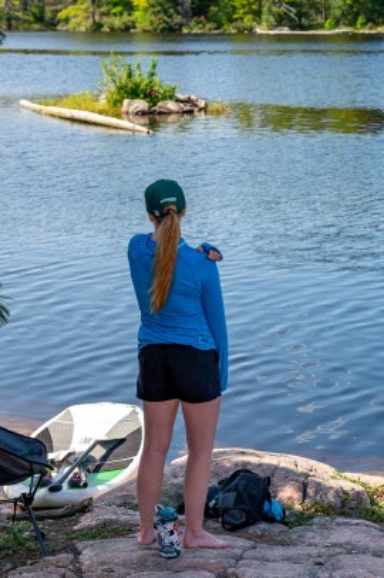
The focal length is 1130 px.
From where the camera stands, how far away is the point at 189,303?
16.7ft

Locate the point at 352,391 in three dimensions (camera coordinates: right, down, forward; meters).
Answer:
(1.50, 0.96, 10.51)

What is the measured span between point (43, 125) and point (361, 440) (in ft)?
85.0

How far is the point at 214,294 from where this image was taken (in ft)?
16.7

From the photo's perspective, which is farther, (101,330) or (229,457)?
(101,330)

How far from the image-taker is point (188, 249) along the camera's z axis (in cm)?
508

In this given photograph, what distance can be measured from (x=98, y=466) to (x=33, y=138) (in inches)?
922

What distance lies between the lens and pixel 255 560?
5.08 m

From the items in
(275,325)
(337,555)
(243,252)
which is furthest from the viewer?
(243,252)

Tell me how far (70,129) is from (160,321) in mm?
28495

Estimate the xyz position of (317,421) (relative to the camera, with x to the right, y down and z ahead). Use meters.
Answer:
(1.10, 1.15, 9.79)

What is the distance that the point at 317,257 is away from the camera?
1603 centimetres

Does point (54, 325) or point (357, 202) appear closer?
point (54, 325)

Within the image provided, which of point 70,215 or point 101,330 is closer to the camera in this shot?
point 101,330

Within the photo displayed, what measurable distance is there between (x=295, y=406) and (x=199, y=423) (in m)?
5.07

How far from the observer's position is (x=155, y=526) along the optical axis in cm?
519

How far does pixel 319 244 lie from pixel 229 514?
11.5m

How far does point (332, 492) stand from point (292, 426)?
2.94 m

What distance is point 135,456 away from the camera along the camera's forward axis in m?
8.24

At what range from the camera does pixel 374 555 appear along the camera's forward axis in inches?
205

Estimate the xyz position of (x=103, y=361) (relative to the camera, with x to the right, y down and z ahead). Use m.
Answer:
(-0.92, 0.75, 11.59)

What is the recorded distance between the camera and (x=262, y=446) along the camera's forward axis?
9.33m

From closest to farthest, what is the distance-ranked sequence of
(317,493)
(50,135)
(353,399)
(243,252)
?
(317,493), (353,399), (243,252), (50,135)
